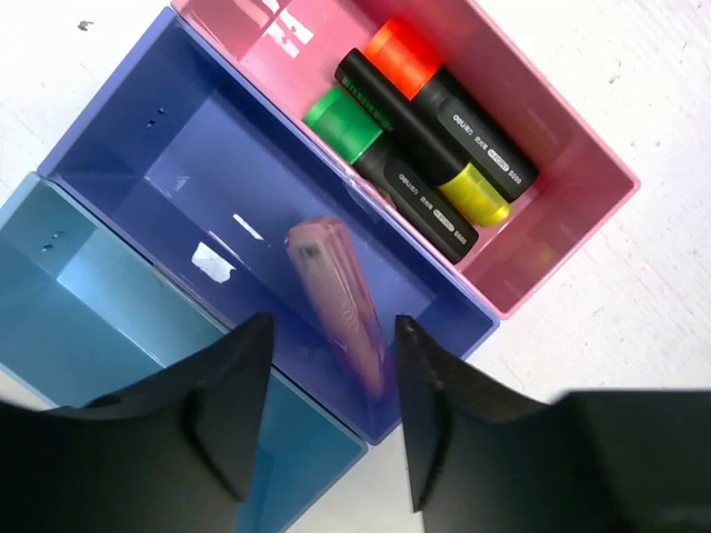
the spot at pixel (490, 179) vs the spot at pixel (318, 154) nearer: The spot at pixel (318, 154).
camera range to the spot at pixel (337, 26): 8.4 in.
the spot at pixel (278, 285) camera depth: 9.3 in.
distance camera to the spot at pixel (653, 252): 9.6 in.
viewer distance to the spot at pixel (636, 311): 9.9 in.
the spot at pixel (541, 239) camera distance: 7.6 in.
